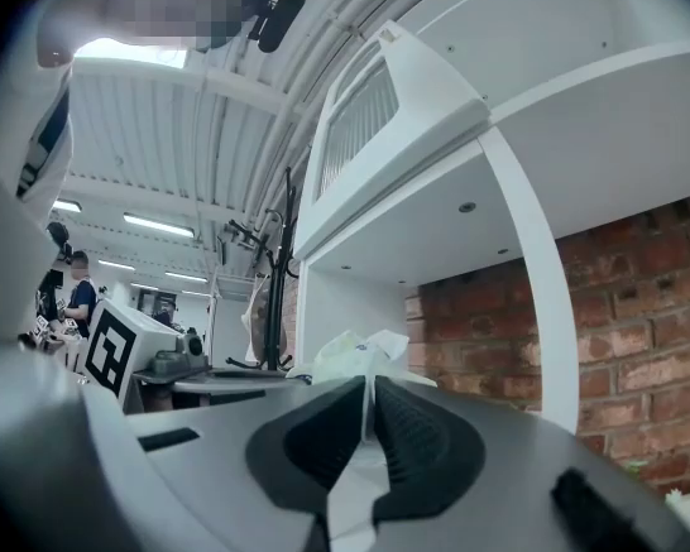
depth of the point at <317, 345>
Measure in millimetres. Roughly 265 millimetres from the viewpoint.
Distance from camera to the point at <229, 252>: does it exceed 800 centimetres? Nope.
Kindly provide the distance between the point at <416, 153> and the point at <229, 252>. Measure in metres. 3.979 metres or so.
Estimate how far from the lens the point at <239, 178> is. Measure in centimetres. It's about 219.1 centimetres away.
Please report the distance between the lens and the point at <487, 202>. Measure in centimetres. 12.8 centimetres, roughly.
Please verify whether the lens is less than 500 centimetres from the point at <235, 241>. Yep.
